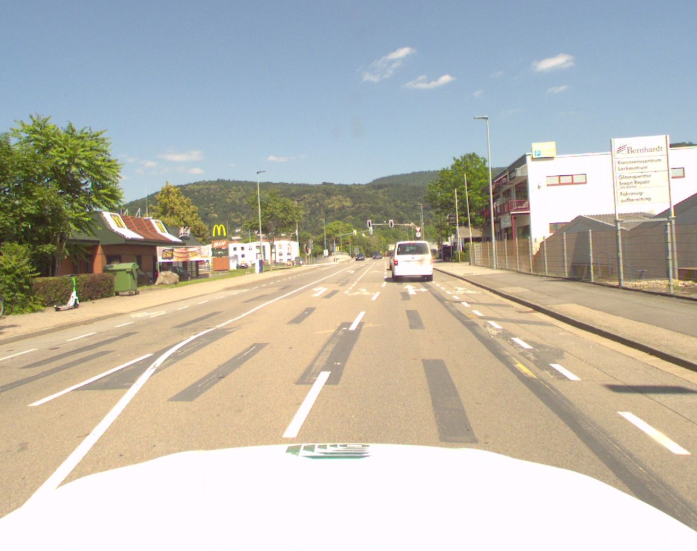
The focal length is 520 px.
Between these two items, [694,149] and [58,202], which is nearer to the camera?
[58,202]

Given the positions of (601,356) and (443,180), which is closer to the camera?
(601,356)

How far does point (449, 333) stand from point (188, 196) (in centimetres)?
6669

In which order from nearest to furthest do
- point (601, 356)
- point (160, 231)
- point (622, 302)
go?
point (601, 356), point (622, 302), point (160, 231)

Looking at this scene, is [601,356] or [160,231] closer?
[601,356]

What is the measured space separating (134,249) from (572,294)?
33508 millimetres

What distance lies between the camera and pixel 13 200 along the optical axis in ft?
53.9

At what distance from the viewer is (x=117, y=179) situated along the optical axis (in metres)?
21.3

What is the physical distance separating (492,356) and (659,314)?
443cm

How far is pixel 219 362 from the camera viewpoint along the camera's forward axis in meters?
7.28

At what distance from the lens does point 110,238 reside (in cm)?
3394

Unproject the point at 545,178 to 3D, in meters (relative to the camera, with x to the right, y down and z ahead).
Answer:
(16.61, -8.22, 44.43)

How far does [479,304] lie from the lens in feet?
45.7

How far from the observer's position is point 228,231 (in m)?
44.2

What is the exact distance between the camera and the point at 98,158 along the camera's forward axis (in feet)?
62.9

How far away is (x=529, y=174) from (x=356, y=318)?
1521 inches

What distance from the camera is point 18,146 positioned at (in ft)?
54.4

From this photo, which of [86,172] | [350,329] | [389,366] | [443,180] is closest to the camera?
[389,366]

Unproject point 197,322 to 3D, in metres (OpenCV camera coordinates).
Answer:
(-3.69, 1.11, 12.36)

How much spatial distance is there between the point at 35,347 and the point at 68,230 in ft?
34.3

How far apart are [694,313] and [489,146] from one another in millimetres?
23358

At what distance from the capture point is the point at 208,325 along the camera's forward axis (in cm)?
1183

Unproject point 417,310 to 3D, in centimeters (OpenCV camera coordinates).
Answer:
(165, 84, 1282)
